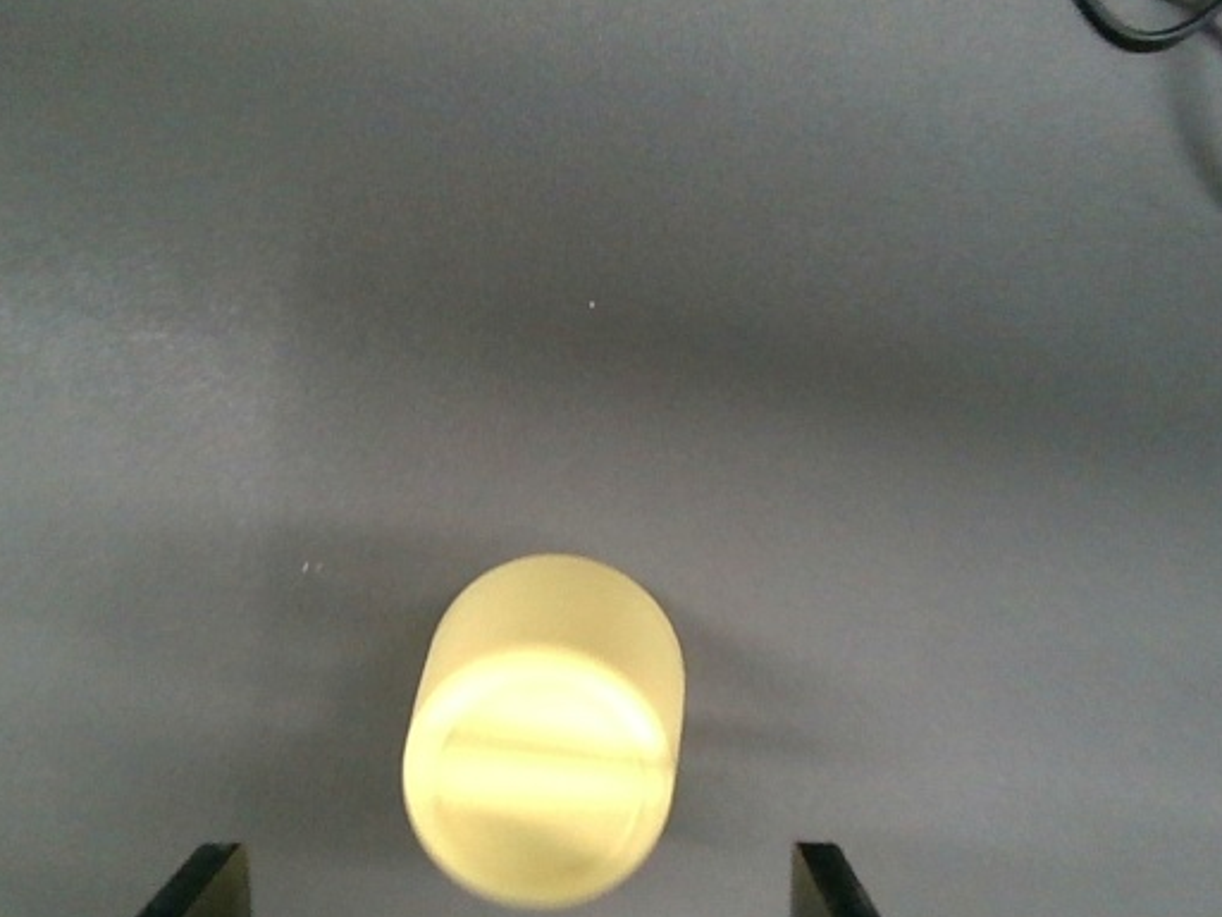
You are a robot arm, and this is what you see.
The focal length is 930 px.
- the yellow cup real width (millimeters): 57
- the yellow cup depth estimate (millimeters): 186
